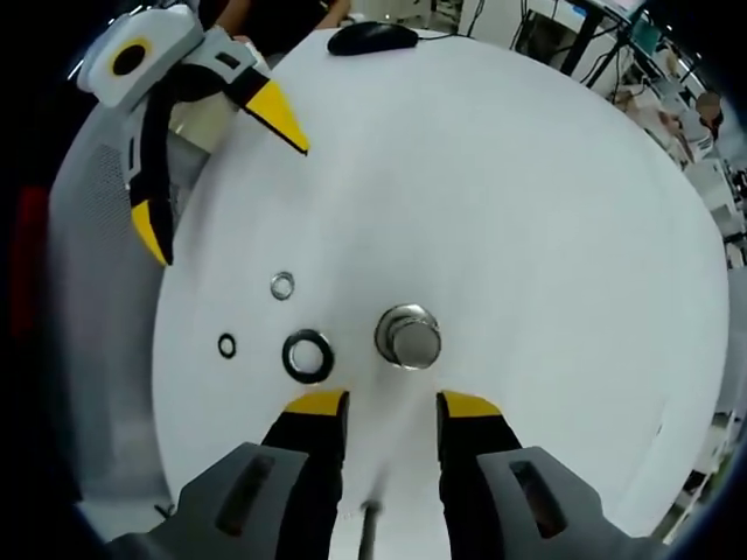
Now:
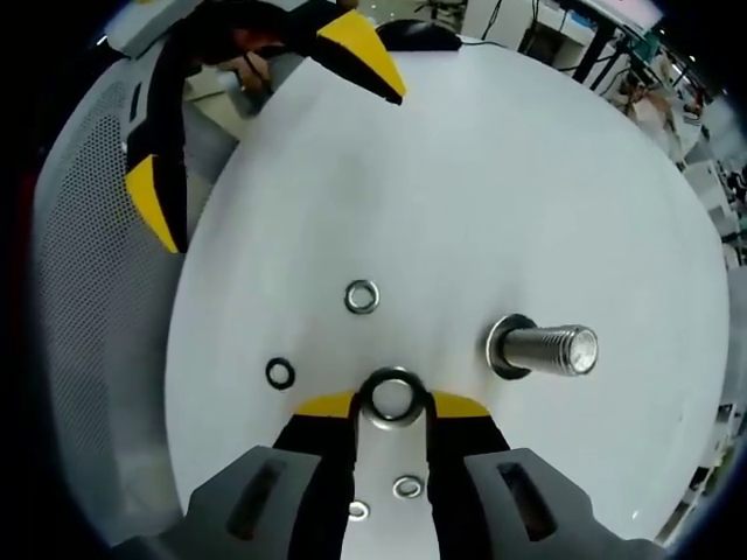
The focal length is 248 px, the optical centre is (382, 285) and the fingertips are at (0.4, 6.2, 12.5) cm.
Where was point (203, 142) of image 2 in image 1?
[184, 164]
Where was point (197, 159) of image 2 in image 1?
[178, 174]
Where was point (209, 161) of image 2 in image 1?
[188, 175]
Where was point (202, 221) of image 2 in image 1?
[181, 224]
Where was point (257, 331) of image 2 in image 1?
[219, 318]
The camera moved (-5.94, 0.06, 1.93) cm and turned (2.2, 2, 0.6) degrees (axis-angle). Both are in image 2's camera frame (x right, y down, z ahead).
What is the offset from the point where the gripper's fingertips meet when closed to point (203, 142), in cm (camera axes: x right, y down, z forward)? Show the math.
In image 1: (184, 164)
Lens distortion: too large to triangulate
Depth by eye ≈ 13.8 cm
Right of the camera ≈ -14.6 cm
Down from the camera ≈ -11.7 cm
Offset = (right, down, depth) - fingertips = (-14.6, -11.7, 13.8) - (0.4, 6.2, 12.5) = (-15.0, -17.9, 1.3) cm
Between the fingers? no
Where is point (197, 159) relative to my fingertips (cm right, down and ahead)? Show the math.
In image 1: (178, 174)
Lens distortion: too large to triangulate
Depth by eye ≈ 14.0 cm
Right of the camera ≈ -15.0 cm
Down from the camera ≈ -10.2 cm
Offset = (right, down, depth) - fingertips = (-15.0, -10.2, 14.0) - (0.4, 6.2, 12.5) = (-15.4, -16.4, 1.5) cm
Between the fingers? no
